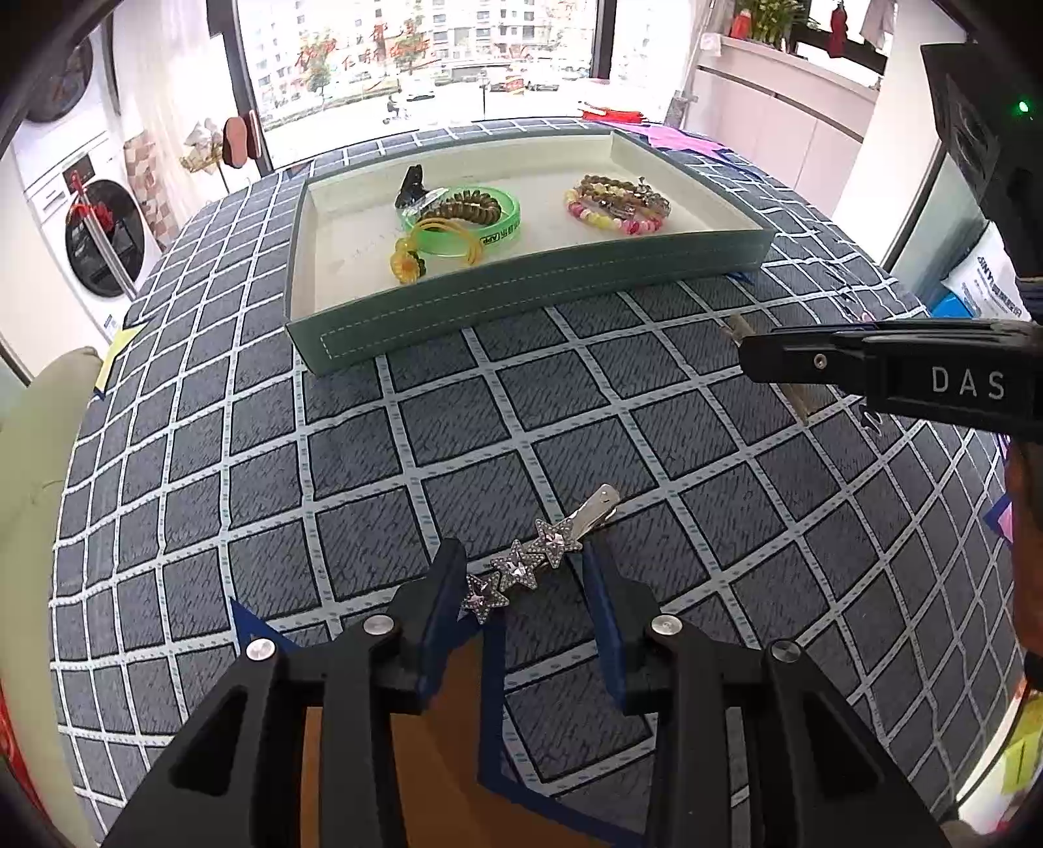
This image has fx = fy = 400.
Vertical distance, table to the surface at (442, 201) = 2 cm
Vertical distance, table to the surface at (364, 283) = 0 cm
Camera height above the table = 13 cm
